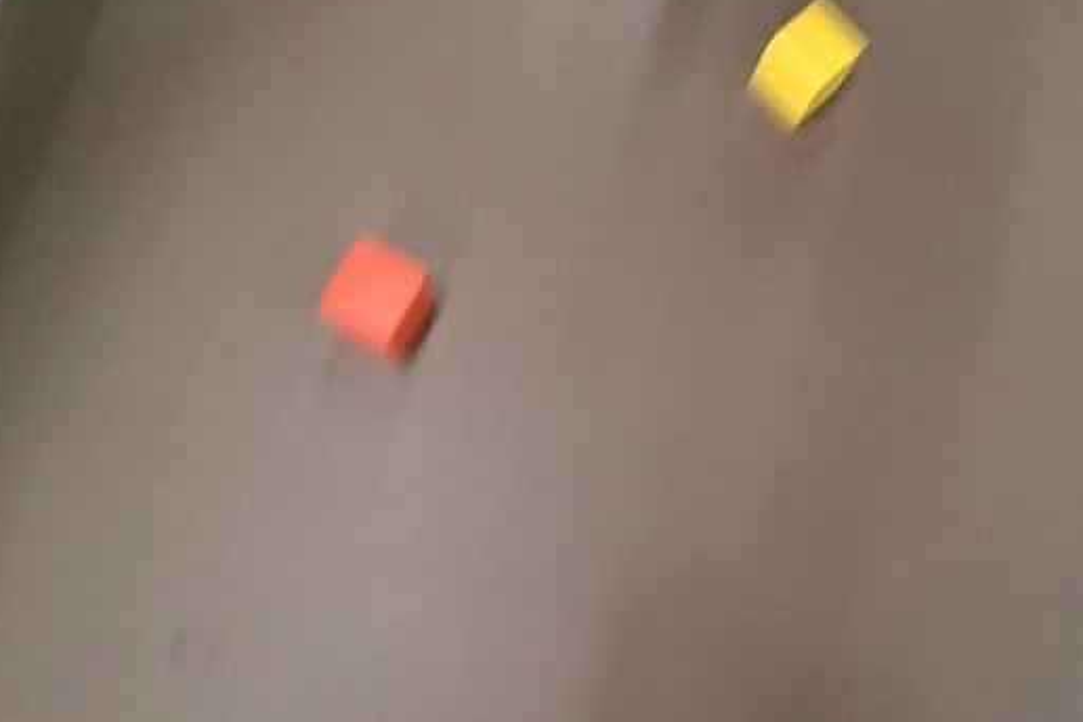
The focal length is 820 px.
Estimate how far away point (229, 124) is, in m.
0.56
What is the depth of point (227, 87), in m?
0.56
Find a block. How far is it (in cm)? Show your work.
Location: (807, 59)
Edge pixels: (777, 33), (834, 90)
Apparent size = √((834 - 777)² + (90 - 33)²) = 81 px
Real size ≈ 5.8 cm
Distance = focal length × real size / apparent size = 820 × 5.8 / 81 = 58.7 cm
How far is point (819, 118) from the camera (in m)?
0.62
